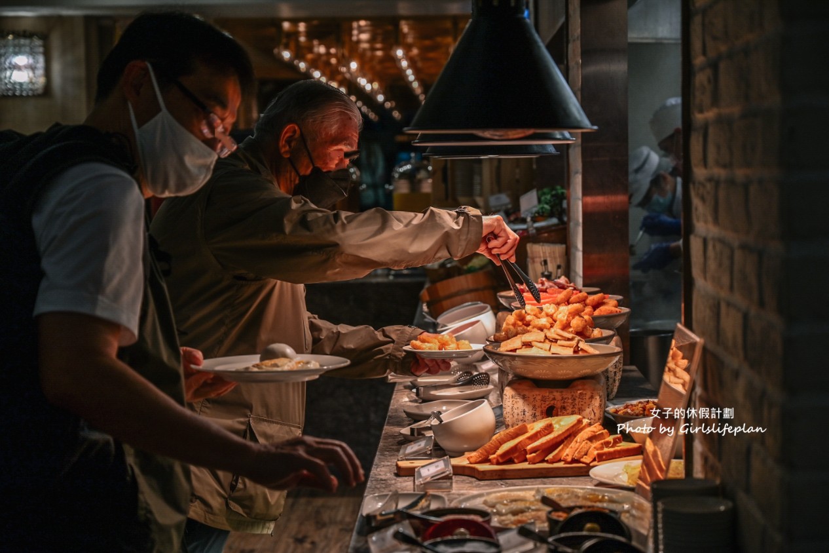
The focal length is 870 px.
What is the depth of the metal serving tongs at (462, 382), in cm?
309.0
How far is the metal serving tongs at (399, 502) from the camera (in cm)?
176.4
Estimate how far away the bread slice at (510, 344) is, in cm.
252.0
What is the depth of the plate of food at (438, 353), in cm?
276.2
